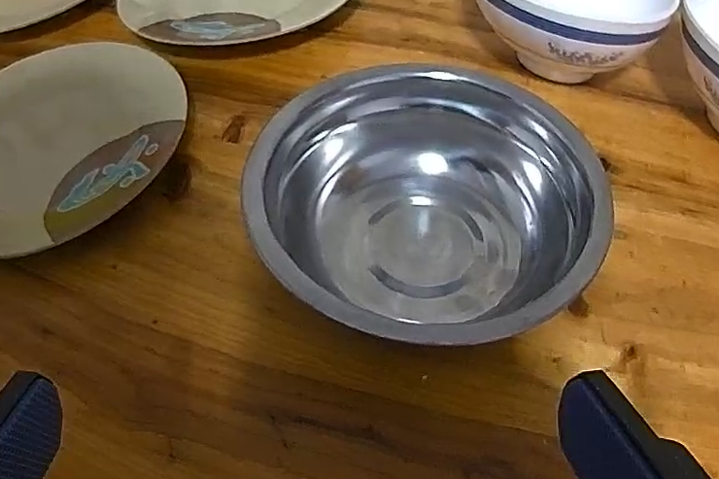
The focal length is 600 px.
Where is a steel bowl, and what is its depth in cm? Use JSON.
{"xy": [422, 204], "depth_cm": 24.0}
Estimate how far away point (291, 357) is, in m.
0.205
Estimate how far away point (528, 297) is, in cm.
19.1
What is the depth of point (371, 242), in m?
0.230
